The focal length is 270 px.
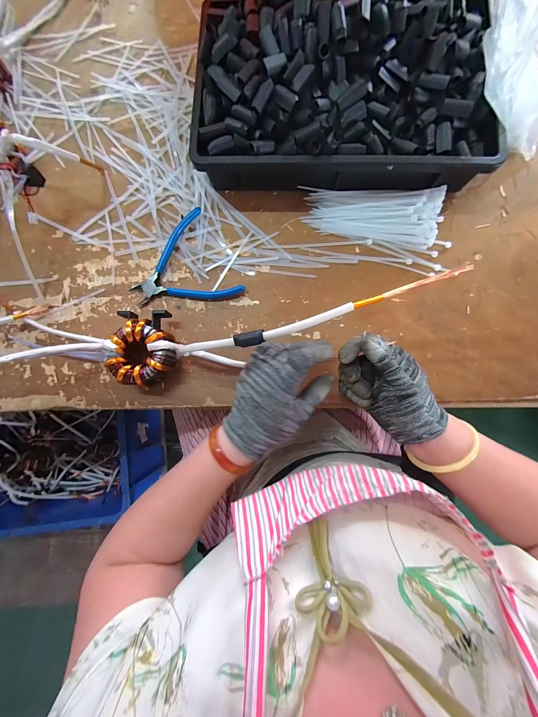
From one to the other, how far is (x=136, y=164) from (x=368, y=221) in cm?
34.5

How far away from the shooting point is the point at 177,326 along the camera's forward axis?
1.205 ft

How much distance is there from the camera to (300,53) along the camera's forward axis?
29.7 centimetres

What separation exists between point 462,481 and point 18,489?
45.11 inches

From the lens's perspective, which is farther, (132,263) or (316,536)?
(132,263)

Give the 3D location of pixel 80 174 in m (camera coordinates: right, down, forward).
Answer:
(-0.280, -0.273, 0.396)

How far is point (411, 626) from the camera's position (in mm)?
177

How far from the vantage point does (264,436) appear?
269mm

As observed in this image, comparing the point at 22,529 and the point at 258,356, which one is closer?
the point at 258,356

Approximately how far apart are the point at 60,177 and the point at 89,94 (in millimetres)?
141

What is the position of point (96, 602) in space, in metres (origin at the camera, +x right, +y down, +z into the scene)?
(-0.174, 0.247, 0.270)

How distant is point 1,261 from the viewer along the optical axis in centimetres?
39.0

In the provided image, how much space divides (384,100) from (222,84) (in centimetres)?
19.4

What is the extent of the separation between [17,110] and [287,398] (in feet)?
1.987

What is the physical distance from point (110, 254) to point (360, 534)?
1.474ft

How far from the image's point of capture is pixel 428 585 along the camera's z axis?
0.598 feet

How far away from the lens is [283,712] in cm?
16.0

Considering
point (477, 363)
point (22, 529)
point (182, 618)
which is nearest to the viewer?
point (182, 618)

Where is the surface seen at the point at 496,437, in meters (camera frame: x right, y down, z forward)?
(0.896, 0.310, 1.053)

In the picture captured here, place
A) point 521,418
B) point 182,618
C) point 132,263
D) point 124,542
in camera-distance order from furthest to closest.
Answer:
point 521,418
point 132,263
point 124,542
point 182,618

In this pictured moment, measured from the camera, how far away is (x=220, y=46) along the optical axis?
307 mm

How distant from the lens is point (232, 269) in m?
0.371

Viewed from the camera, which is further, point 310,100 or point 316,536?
point 310,100
